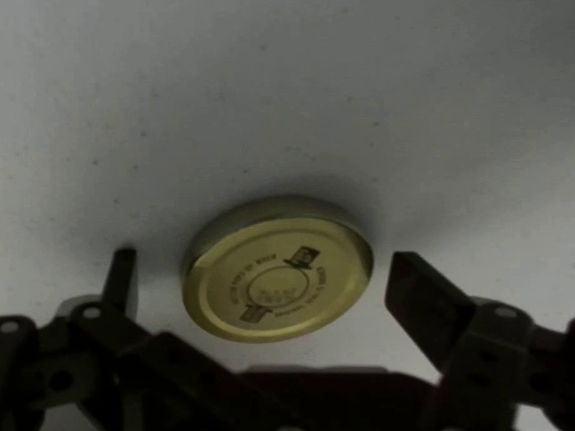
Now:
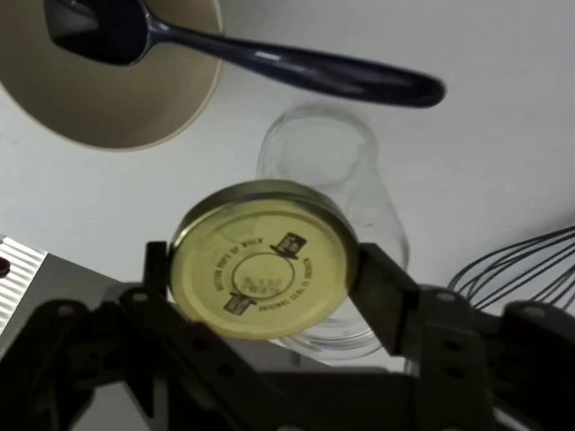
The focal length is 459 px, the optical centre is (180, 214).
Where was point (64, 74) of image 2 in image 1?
out of view
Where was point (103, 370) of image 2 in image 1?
on the gripper
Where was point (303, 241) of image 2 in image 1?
moved
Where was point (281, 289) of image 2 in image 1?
moved
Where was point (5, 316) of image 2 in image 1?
out of view
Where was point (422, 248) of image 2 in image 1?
out of view
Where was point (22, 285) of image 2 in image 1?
out of view
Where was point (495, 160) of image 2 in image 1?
out of view
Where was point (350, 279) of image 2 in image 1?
on the gripper
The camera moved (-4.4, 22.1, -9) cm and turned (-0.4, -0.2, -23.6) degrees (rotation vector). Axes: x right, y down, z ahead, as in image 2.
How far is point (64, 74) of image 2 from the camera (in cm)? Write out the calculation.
Same point in image 1: out of view, so can't triangulate
Depth by eye ≈ 31.9 cm
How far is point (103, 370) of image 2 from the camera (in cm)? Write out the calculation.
Same point in image 1: it moves with the camera, so can't triangulate
Depth by eye ≈ 11.5 cm
